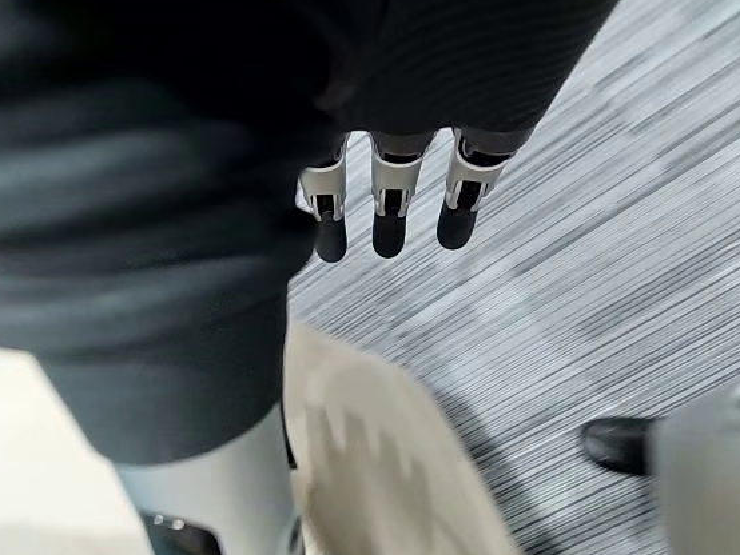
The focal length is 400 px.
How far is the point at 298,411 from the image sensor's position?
237 mm

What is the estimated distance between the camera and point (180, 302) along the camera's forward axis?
48 millimetres

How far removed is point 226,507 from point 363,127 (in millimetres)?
67

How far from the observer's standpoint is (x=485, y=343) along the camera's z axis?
22.72 inches

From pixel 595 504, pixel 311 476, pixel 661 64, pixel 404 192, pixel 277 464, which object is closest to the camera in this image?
pixel 277 464

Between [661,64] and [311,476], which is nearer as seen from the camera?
[311,476]

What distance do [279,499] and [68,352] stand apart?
0.131 feet

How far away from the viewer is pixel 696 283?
0.503 meters

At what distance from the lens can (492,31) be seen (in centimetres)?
5.7

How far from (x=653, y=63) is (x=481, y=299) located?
422 millimetres

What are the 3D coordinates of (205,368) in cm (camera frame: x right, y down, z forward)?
(-2.2, 1.2, 5.2)

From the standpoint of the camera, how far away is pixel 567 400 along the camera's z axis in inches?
20.54

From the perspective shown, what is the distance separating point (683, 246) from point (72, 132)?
64.2 cm

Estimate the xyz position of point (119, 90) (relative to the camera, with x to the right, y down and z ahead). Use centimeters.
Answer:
(-2.3, -1.8, 3.8)

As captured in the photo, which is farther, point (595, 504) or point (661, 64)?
point (661, 64)

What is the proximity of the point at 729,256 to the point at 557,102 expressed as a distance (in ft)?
1.047

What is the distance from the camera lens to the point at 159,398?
5.1cm

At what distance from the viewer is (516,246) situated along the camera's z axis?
23.60 inches

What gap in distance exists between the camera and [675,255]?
519 millimetres

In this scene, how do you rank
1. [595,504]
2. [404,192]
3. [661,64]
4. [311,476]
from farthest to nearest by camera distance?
[661,64] > [595,504] > [311,476] > [404,192]

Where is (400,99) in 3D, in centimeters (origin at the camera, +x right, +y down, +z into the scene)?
(0.5, -3.0, 6.9)

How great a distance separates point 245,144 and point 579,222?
24.23 inches

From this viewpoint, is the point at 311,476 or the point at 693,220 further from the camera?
the point at 693,220
